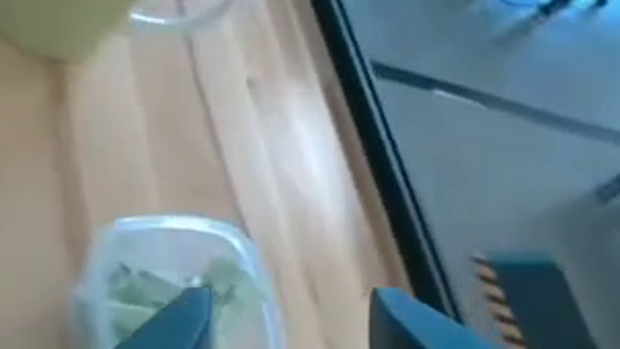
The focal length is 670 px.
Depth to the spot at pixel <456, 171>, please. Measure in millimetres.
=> Approx. 2308mm.
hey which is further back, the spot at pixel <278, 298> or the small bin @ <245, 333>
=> The spot at pixel <278, 298>.
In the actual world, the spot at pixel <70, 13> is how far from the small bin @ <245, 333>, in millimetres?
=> Approx. 182mm.
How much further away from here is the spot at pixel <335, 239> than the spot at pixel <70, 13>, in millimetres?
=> Approx. 104mm.
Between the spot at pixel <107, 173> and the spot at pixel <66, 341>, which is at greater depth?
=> The spot at pixel <107, 173>.
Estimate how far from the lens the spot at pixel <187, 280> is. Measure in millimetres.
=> Approx. 284mm.
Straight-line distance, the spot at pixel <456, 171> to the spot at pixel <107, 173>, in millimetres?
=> Approx. 2050mm.
